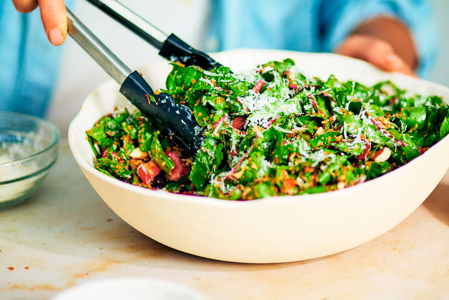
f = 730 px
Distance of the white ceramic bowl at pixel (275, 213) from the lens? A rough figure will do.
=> ~50 cm
